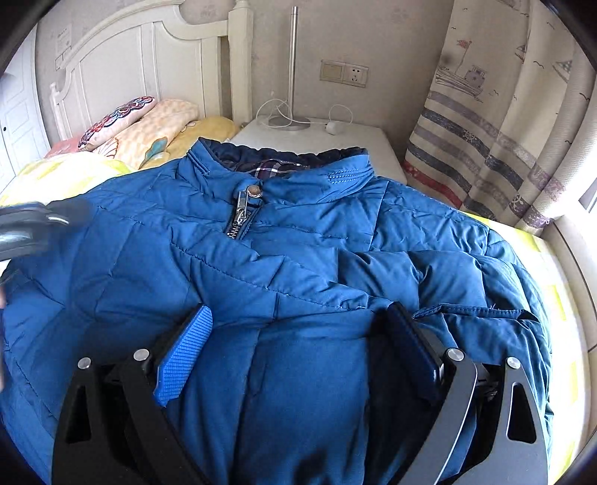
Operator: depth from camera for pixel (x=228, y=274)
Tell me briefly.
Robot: Seen from the camera, pixel (x=228, y=274) lies at a depth of 4.2 in.
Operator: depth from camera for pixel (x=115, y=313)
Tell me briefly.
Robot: Seen from the camera, pixel (x=115, y=313) lies at a depth of 3.5 in.
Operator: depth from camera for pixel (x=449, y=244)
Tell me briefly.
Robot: Seen from the camera, pixel (x=449, y=244) lies at a depth of 5.7 in.
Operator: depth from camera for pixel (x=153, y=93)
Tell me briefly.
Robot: Seen from the camera, pixel (x=153, y=93) lies at a depth of 26.7 in.
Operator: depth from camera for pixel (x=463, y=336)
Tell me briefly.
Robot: Seen from the camera, pixel (x=463, y=336) lies at a depth of 3.4 in.
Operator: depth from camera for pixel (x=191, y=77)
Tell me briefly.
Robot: Seen from the camera, pixel (x=191, y=77) lies at a depth of 25.4 in.
